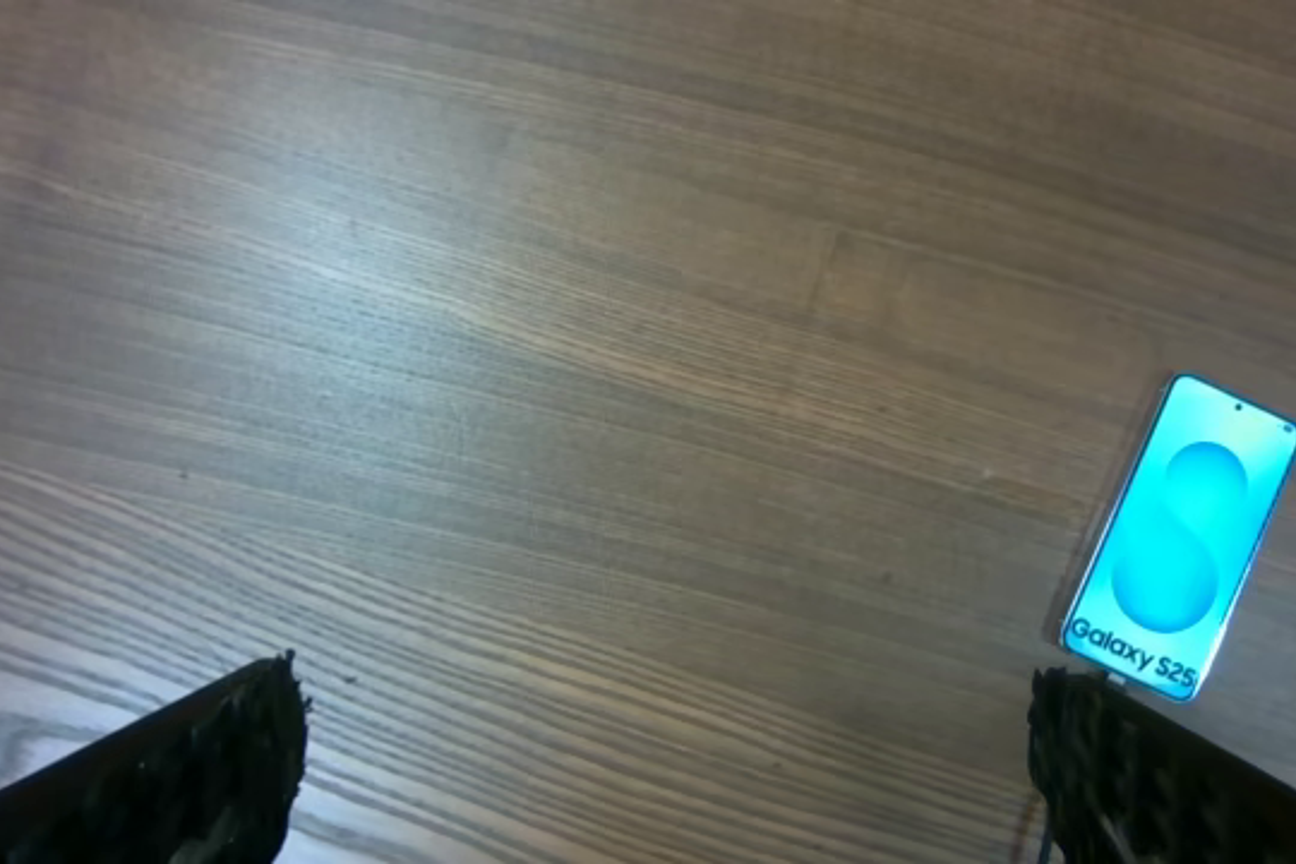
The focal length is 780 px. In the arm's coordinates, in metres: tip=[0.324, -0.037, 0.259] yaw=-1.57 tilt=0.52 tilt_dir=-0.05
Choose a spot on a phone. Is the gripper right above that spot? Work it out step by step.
Phone: at (1186, 524)
Going straight down, the gripper lands at: (665, 544)
Error right in the image ≈ 0.252 m
Error up in the image ≈ 0.011 m
Image right, in the arm's axes = (cos(yaw), sin(yaw)) = (cos(-1.57), sin(-1.57)) = (0.001, -1.000)
Image up, in the arm's axes = (-sin(yaw), cos(yaw)) = (1.000, 0.001)
Move = error right × image right + error up × image up = 0.252 × (0.001, -1.000) + 0.011 × (1.000, 0.001) = (0.011, -0.252) m
Target = tip + move = (0.324, -0.037) + (0.011, -0.252) = (0.335, -0.289) m
Length of the move = √(0.011² + (-0.252)²) = 0.252 m
Lined up (within 0.02 m)? 0.252 ≥ 0.02, so no
